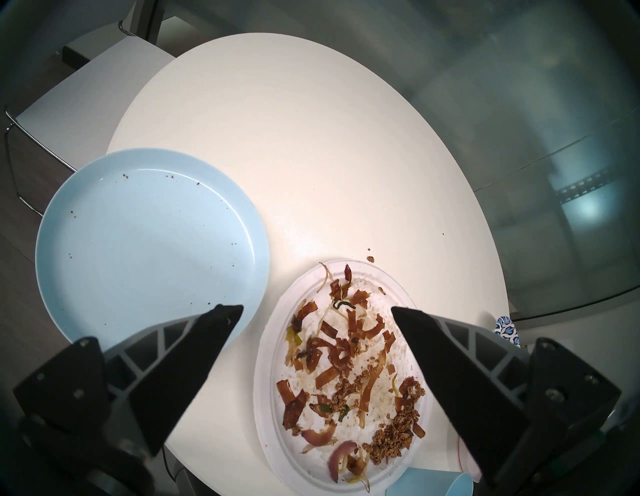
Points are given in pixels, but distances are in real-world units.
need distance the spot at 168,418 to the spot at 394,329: That's roughly 309 millimeters.
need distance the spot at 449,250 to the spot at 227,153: That's roughly 465 millimeters.
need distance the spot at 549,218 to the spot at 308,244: That's roughly 1148 millimeters.
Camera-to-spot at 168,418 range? Estimated at 62 millimeters.
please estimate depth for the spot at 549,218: 873 millimeters from the camera.
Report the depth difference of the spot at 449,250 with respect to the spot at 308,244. 213 millimeters behind.
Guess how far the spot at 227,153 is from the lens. Roughly 266 millimeters from the viewpoint.
